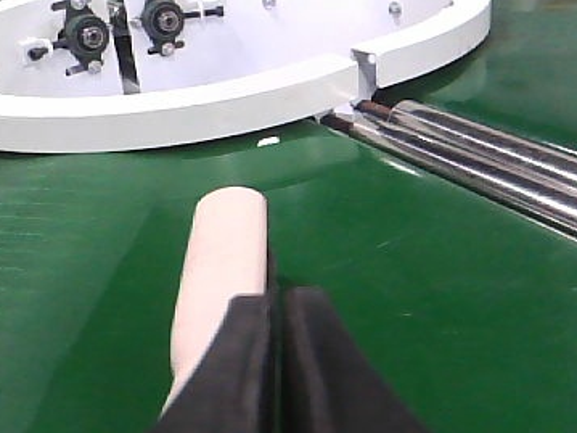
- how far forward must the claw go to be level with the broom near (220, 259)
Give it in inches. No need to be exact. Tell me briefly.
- About 9 inches.
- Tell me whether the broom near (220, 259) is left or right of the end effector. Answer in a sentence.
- The answer is left.
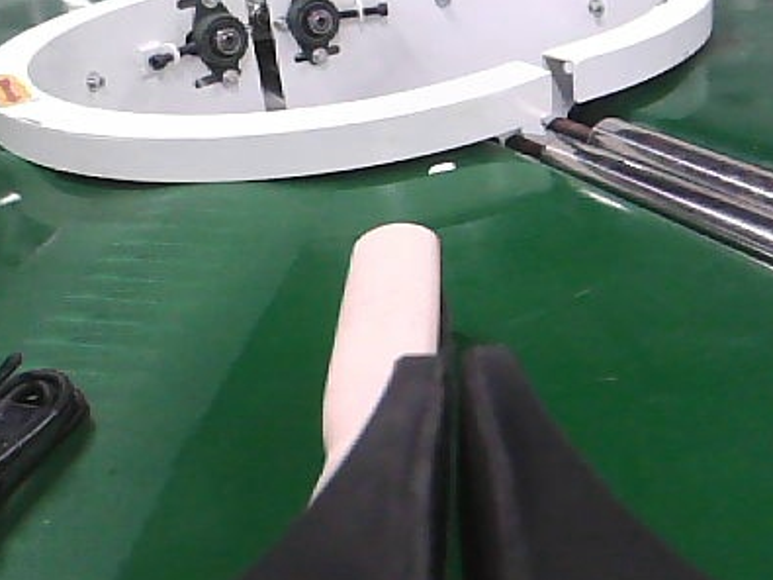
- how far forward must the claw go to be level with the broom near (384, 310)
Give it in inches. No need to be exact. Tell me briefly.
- About 9 inches.
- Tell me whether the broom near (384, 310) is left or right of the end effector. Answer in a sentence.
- The answer is left.
